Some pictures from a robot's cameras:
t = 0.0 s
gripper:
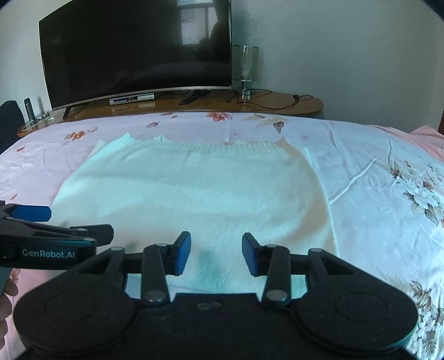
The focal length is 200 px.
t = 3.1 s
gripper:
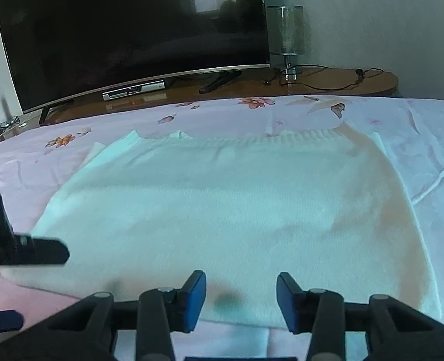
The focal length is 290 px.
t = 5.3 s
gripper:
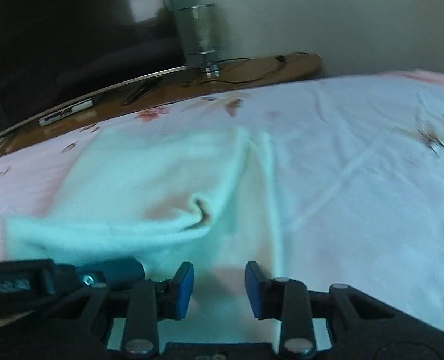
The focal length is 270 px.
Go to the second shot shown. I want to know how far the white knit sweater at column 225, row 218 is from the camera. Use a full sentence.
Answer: As far as I can tell, the white knit sweater at column 225, row 218 is 10.2 inches from the camera.
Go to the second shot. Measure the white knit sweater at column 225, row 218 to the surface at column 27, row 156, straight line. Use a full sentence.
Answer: The white knit sweater at column 225, row 218 and the surface at column 27, row 156 sit about 19.3 inches from each other.
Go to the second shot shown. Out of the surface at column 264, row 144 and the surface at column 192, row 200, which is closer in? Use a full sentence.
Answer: Of the two, the surface at column 264, row 144 and the surface at column 192, row 200, the one nearest the camera is the surface at column 192, row 200.
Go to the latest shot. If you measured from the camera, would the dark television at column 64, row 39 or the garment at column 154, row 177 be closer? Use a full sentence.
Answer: In the depth comparison of the dark television at column 64, row 39 and the garment at column 154, row 177, the closer one is the garment.
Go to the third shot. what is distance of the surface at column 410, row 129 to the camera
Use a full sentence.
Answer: The depth of the surface at column 410, row 129 is 11.6 inches.
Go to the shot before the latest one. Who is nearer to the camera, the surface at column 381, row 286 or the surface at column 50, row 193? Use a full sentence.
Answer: Comparing the surface at column 381, row 286 and the surface at column 50, row 193, the smaller distance from the camera belongs to the surface at column 381, row 286.
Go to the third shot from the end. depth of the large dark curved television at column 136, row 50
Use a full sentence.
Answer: The camera is separated from the large dark curved television at column 136, row 50 by 31.7 inches.
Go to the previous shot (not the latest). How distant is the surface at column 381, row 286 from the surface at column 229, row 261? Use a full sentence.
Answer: Measured point to point, the surface at column 229, row 261 and the surface at column 381, row 286 are 4.5 inches apart.
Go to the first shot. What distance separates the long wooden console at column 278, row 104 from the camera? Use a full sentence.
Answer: Along the camera's viewing axis, the long wooden console at column 278, row 104 is 35.6 inches out.
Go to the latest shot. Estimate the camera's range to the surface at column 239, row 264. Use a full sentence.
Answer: Seen from the camera, the surface at column 239, row 264 lies at a depth of 6.4 inches.
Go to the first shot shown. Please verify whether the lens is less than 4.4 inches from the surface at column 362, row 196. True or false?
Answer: false
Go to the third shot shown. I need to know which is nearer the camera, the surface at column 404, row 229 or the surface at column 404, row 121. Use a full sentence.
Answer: In the depth comparison of the surface at column 404, row 229 and the surface at column 404, row 121, the closer one is the surface at column 404, row 229.
